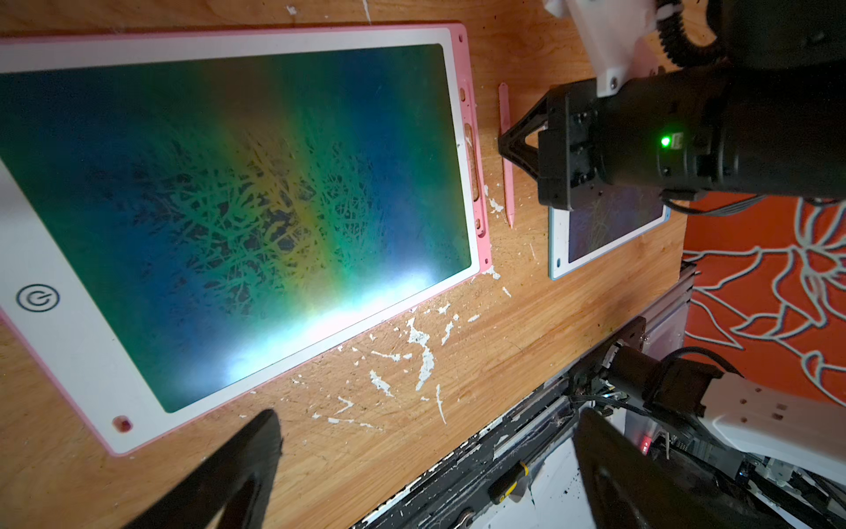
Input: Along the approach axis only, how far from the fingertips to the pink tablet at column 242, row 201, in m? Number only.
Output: 0.106
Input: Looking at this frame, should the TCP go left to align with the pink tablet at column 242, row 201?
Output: Yes.
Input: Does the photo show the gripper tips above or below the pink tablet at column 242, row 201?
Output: Below.
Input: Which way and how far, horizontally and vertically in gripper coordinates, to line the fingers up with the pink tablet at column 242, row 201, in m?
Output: left: 0.107, then up: 0.038
